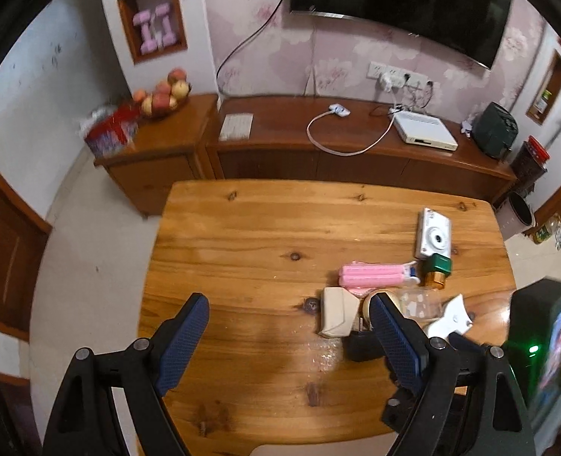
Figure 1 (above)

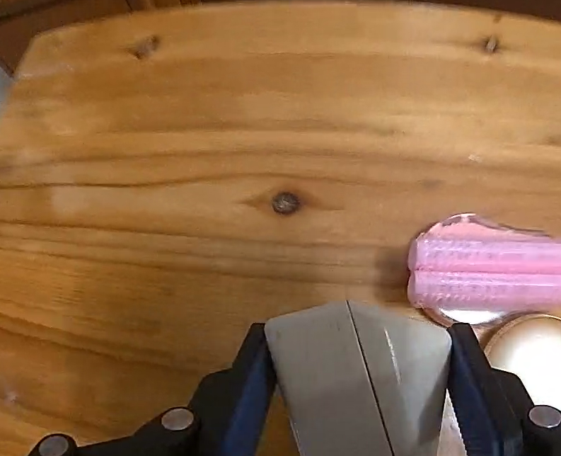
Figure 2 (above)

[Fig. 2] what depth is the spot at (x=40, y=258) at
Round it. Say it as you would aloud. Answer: Twenty-one centimetres
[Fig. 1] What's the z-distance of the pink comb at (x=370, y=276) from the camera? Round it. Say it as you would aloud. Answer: Twenty-five centimetres
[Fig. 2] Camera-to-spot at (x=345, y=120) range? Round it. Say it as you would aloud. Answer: Twenty centimetres
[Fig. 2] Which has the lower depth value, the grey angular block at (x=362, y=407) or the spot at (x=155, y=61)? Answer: The grey angular block at (x=362, y=407)
